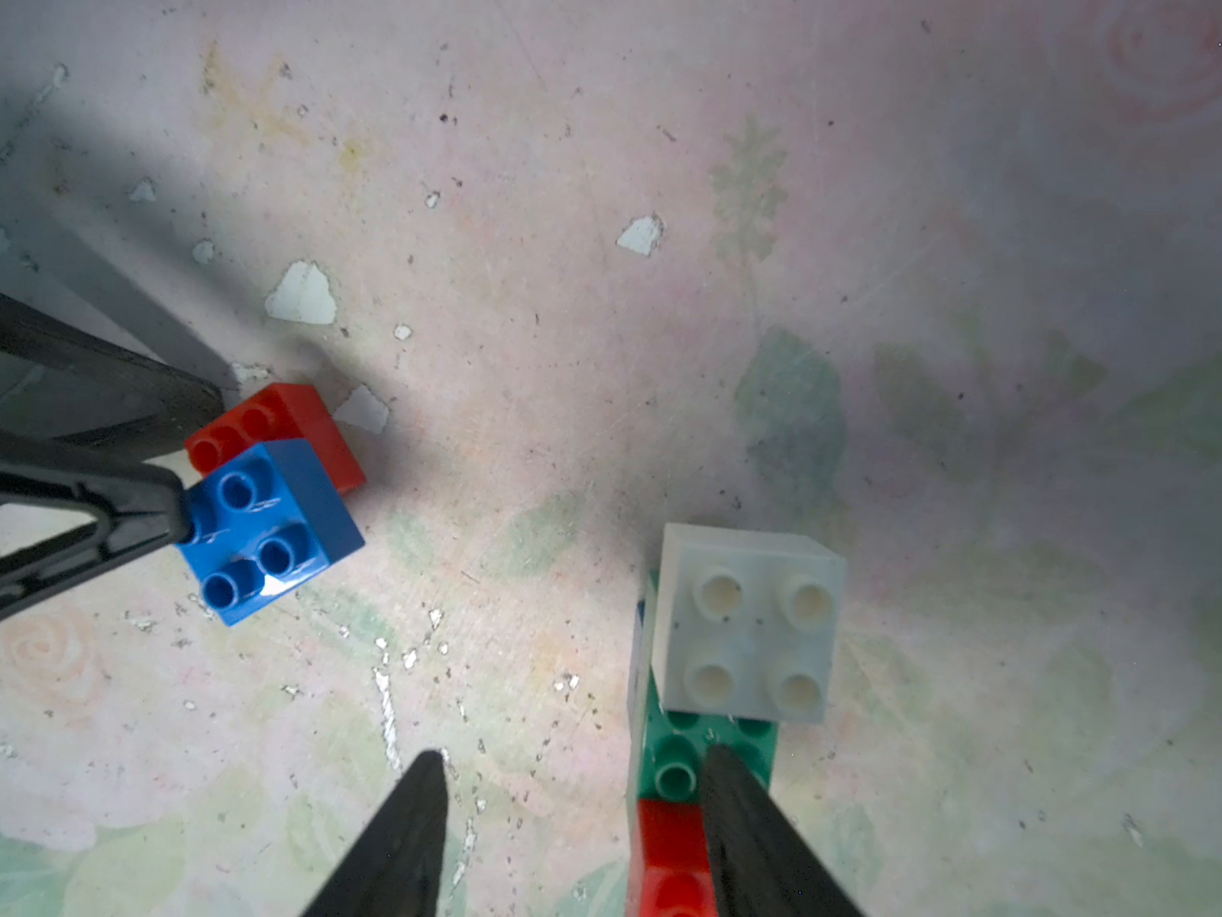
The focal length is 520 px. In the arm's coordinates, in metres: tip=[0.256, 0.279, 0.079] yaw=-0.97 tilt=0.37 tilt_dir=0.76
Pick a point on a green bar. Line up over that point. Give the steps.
Green bar: at (674, 750)
Where the gripper would land: (578, 623)
Offset right in the image ≈ 0.024 m
Offset up in the image ≈ -0.013 m
Image right, in the arm's axes = (cos(yaw), sin(yaw)) = (cos(-0.97), sin(-0.97)) = (0.565, -0.825)
Image up, in the arm's axes = (-sin(yaw), cos(yaw)) = (0.825, 0.565)
Move = offset right × image right + offset up × image up = 0.024 × (0.565, -0.825) + (-0.013) × (0.825, 0.565) = (0.003, -0.027) m
Target = tip + move = (0.256, 0.279) + (0.003, -0.027) = (0.259, 0.252) m
Distance to move = √(0.003² + (-0.027)²) = 0.027 m
Lined up already (within 0.02 m)? 0.027 ≥ 0.02, so no
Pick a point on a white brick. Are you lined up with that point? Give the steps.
White brick: at (750, 627)
Where the gripper would land: (578, 623)
Offset right in the image ≈ 0.034 m
Offset up in the image ≈ 0.023 m
Image right, in the arm's axes = (cos(yaw), sin(yaw)) = (cos(-0.97), sin(-0.97)) = (0.565, -0.825)
Image up, in the arm's axes = (-sin(yaw), cos(yaw)) = (0.825, 0.565)
Move = offset right × image right + offset up × image up = 0.034 × (0.565, -0.825) + 0.023 × (0.825, 0.565) = (0.038, -0.015) m
Target = tip + move = (0.256, 0.279) + (0.038, -0.015) = (0.294, 0.264) m
Distance to move = √(0.038² + (-0.015)²) = 0.041 m
Lined up (within 0.02 m)? 0.041 ≥ 0.02, so no
